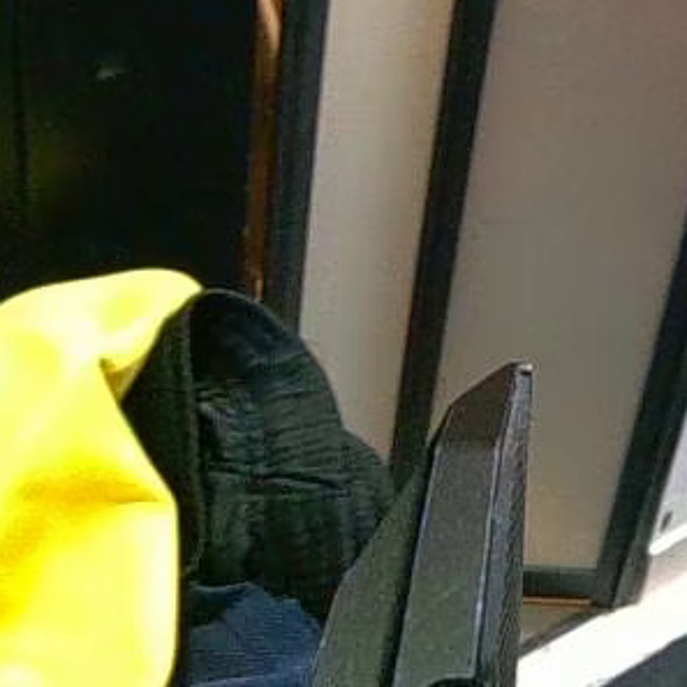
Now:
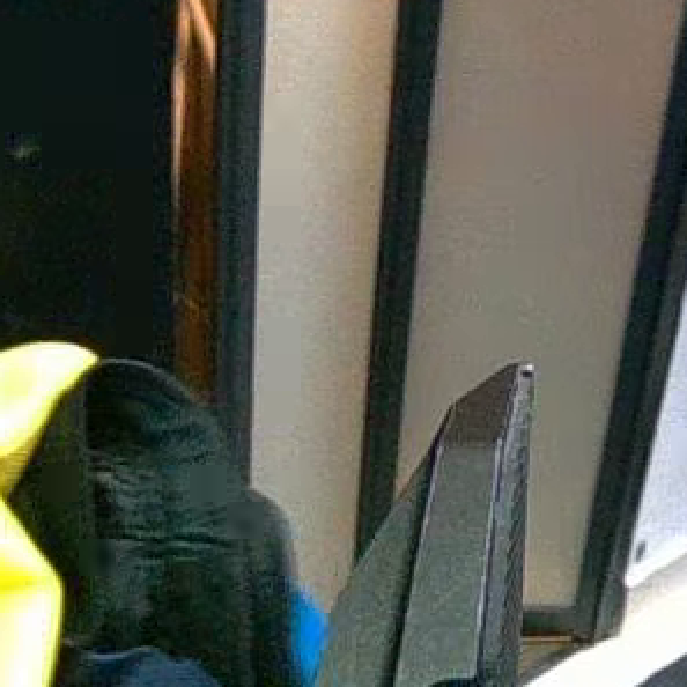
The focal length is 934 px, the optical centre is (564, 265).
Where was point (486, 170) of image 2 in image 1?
[538, 128]
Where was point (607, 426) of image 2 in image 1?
[641, 394]
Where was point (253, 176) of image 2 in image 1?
[308, 120]
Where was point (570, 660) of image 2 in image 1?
[588, 623]
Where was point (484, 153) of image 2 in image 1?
[537, 111]
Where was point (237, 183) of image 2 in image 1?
[292, 126]
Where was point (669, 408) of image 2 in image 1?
out of view
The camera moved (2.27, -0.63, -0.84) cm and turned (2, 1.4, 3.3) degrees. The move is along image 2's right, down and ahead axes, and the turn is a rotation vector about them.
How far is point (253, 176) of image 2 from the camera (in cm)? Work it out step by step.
Same point in image 1: (308, 120)
Lens distortion: small
Without the rotation = (308, 120) rotated by (-2, -1.4, -3.3) degrees = (277, 168)
Parallax in x = 277 - 253 = 24 px
Pixels from centre = 277 - 564 = -287 px
Depth = (focal length * move right - pixels from centre * move ahead) / parallax = (934 * 2.27 - (-287) * (-0.84)) / 24 = (2120.18 - 241.08) / 24 = 1879.1 / 24 = 78.3 cm
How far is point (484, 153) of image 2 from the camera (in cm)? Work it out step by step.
Same point in image 1: (537, 111)
Lens distortion: small
Without the rotation = (537, 111) rotated by (-2, -1.4, -3.3) degrees = (506, 147)
Parallax in x = 506 - 484 = 22 px
Pixels from centre = 506 - 564 = -58 px
Depth = (focal length * move right - pixels from centre * move ahead) / parallax = (934 * 2.27 - (-58) * (-0.84)) / 22 = (2120.18 - 48.72) / 22 = 2071.46 / 22 = 94.2 cm
